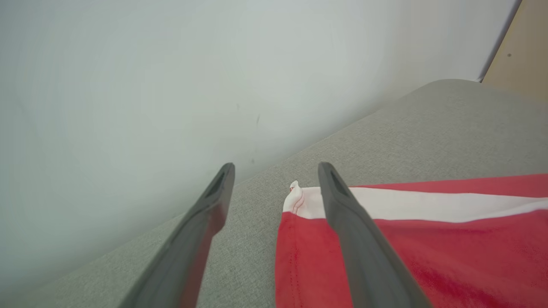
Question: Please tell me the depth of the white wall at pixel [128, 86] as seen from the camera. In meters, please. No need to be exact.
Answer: 0.26 m

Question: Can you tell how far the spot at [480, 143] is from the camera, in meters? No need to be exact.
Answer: 0.29 m

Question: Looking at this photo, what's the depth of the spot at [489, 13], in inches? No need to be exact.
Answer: 27 in

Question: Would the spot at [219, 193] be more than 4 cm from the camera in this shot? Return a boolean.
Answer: True

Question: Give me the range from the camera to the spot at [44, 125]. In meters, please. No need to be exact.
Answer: 0.24 m

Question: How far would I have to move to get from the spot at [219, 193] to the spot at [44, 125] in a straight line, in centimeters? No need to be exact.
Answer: 30 cm

